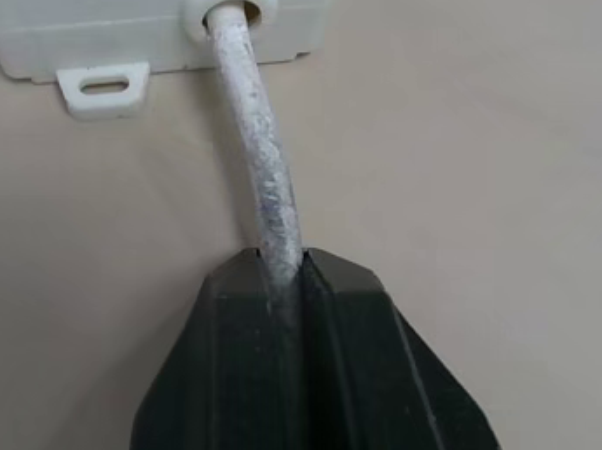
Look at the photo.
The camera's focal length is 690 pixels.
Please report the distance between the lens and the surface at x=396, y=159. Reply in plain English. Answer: Along the camera's viewing axis, the surface at x=396, y=159 is 12.2 cm out.
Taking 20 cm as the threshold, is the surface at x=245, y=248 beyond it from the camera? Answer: no
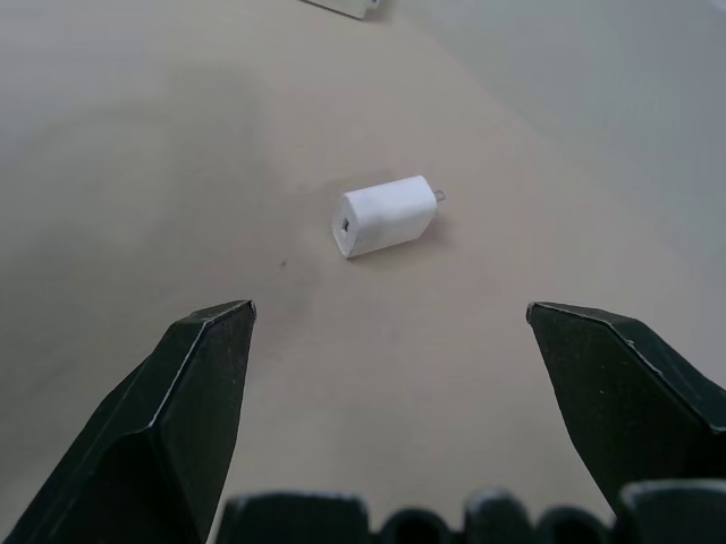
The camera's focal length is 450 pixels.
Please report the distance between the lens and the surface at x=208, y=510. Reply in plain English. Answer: Along the camera's viewing axis, the surface at x=208, y=510 is 7.0 cm out.
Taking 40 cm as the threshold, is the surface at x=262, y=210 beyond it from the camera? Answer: no
